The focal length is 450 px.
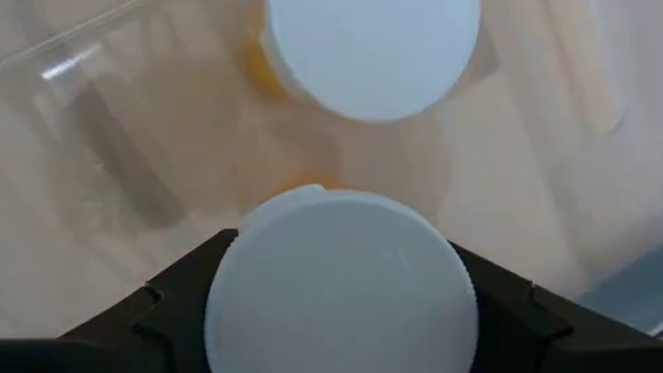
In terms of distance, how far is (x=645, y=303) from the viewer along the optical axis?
0.225 metres

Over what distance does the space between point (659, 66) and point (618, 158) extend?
1.69 inches

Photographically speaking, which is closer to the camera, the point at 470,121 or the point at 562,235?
the point at 470,121

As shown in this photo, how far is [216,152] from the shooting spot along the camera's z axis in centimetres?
15.2

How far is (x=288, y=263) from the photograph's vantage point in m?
0.068

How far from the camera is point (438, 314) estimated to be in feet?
0.235

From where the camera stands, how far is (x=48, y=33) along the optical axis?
0.129 meters

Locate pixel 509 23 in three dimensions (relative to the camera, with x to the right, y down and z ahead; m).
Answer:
(0.069, -0.064, 0.178)

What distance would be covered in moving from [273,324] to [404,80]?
0.052m

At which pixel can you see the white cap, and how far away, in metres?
(262,250), 0.067 metres

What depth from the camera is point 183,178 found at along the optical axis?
151mm

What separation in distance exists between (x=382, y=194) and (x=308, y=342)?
0.110 metres

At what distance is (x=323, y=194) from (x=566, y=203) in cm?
16.8

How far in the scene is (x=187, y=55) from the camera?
0.469 ft

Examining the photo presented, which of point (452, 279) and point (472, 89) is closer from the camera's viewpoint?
point (452, 279)

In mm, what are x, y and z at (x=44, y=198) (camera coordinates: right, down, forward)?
(-95, 4, 138)

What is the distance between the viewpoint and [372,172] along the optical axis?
0.172 m

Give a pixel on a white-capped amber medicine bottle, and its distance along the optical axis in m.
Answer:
(341, 301), 0.069 m

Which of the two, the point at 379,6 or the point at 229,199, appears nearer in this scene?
the point at 379,6
